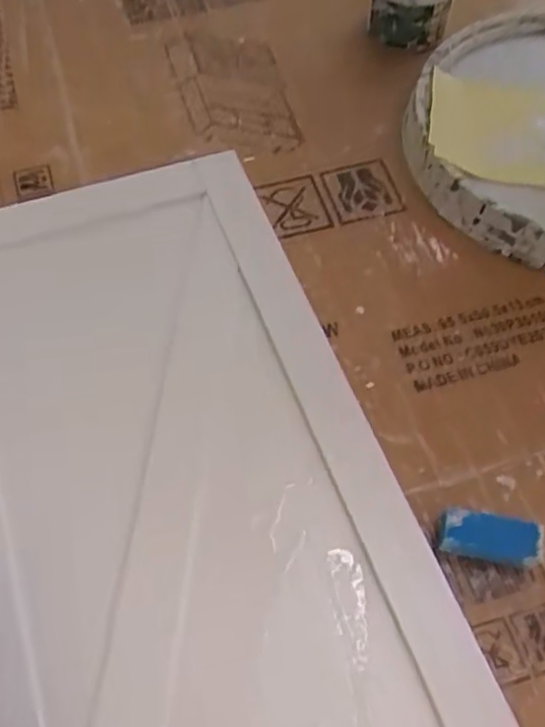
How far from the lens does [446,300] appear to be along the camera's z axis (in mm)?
541

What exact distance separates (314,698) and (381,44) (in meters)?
0.580

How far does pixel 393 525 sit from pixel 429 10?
48.8cm

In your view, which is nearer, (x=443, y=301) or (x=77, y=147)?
(x=443, y=301)

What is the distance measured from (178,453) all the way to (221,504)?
5.8 cm

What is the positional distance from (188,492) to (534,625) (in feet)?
0.799

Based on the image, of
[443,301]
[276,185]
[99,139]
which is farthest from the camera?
[99,139]

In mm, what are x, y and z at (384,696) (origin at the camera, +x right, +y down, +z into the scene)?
(65, 196, 387)

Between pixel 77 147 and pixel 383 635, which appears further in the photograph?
pixel 77 147

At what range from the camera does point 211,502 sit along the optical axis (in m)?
0.465

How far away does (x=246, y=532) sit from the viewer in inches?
17.58

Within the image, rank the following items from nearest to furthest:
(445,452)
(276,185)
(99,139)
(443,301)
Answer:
(445,452) → (443,301) → (276,185) → (99,139)

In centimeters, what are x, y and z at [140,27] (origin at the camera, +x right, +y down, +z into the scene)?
(-13.9, -35.1, 70.4)

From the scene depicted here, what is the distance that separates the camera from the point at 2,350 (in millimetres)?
571

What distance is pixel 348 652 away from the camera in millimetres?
402

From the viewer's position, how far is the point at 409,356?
1.700 ft

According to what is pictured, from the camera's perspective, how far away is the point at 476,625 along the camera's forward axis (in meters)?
0.420

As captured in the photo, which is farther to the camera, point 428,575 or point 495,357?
point 495,357

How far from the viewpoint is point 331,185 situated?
0.593m

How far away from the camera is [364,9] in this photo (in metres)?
0.676

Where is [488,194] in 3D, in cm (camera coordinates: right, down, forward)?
(17.5, -13.7, 55.5)

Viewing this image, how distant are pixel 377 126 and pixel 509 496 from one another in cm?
35.5

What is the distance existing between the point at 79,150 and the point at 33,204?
8.3 cm
